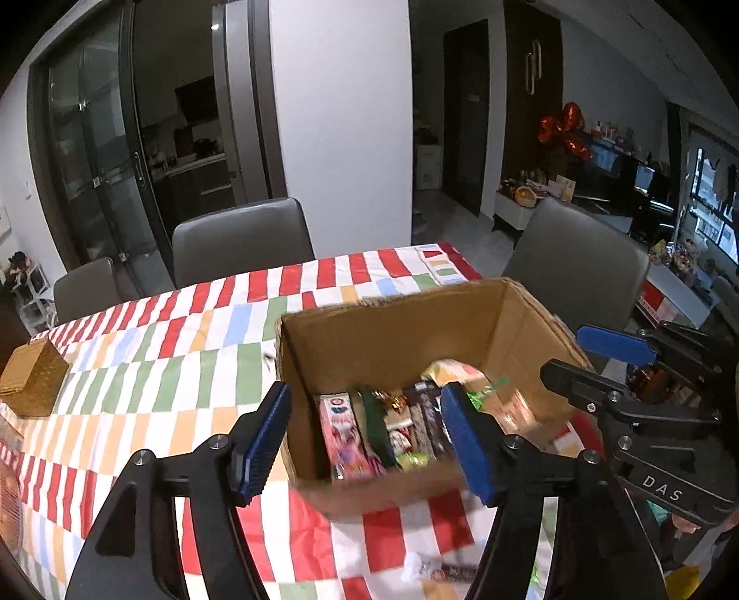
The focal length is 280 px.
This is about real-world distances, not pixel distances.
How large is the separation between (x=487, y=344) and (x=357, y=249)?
1218 mm

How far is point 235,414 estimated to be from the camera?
324mm

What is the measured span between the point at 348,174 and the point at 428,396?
115.8 centimetres

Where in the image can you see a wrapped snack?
(439, 573)

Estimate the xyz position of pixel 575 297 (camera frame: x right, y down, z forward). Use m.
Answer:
(0.533, -0.042, 0.579)

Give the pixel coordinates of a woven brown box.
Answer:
(33, 383)

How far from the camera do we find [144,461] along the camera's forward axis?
0.059m

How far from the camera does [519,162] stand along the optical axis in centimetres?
196.3

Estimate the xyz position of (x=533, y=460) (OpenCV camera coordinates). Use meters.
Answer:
(0.050, 0.043, 0.065)

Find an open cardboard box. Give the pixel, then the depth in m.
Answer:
(393, 333), 0.271 m

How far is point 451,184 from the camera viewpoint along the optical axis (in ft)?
10.098

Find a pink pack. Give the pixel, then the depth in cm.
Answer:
(344,436), 25.1 cm

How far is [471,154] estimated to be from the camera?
8.141 feet

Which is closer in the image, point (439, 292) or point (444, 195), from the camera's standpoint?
point (439, 292)

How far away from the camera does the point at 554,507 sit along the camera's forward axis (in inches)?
8.09

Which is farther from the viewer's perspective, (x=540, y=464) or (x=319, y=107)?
(x=319, y=107)

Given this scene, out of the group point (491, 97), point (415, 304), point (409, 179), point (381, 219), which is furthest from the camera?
point (491, 97)

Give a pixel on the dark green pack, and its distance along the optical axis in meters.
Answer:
[377, 427], 0.270 meters

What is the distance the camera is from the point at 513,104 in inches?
63.15

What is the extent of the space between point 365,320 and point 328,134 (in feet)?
3.712

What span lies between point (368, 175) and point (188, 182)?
2.644 m

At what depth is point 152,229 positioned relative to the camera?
1180mm
